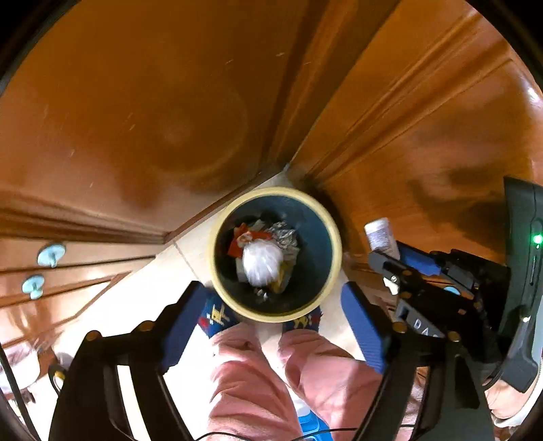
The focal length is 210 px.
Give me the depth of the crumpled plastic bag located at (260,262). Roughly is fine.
about 448 millimetres

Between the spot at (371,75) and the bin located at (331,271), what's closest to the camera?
the spot at (371,75)

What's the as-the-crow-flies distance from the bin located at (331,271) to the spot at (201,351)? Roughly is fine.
about 478 millimetres

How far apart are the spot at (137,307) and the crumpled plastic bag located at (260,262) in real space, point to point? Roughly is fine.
about 434 millimetres

